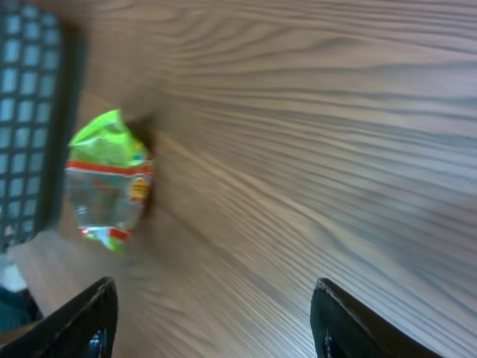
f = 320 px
Side of the packet with respect to the end effector: left or right? Answer: left
What's the along-axis gap between the gripper tips and the packet? Use m. Number only. Answer: 0.247
